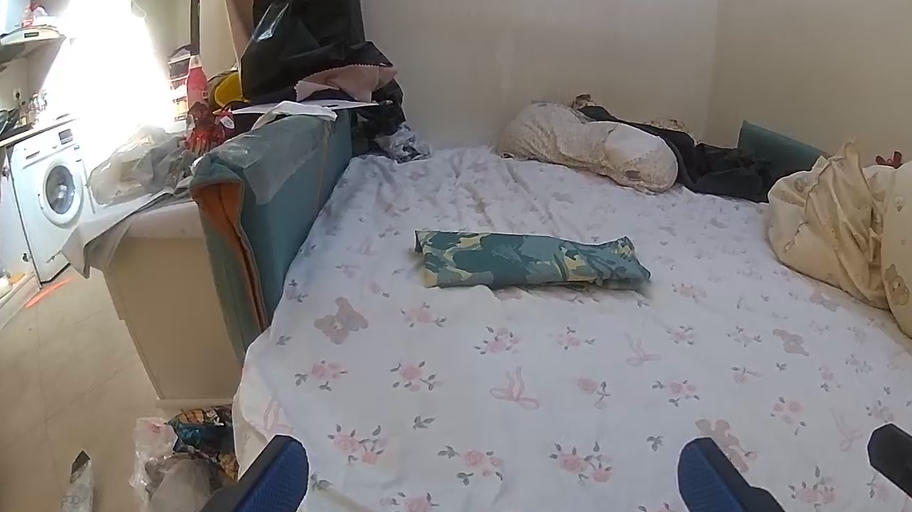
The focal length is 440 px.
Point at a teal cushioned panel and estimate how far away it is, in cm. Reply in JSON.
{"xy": [269, 214], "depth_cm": 44.6}
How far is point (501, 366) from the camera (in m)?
0.470
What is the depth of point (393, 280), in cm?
58.4
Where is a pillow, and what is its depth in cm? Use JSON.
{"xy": [590, 150], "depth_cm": 124.7}
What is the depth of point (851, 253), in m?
0.633
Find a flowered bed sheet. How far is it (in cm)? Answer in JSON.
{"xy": [525, 428], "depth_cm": 39.6}
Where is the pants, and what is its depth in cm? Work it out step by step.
Pixel: (530, 262)
Endpoints: (420, 258), (645, 267)
Size in the image = √((645 − 420)² + (267 − 258)²) = 225 px
True size ≈ 33.0 cm
Depth = focal length × true size ÷ size in the image = 440 × 33.0 ÷ 225 = 64.5 cm
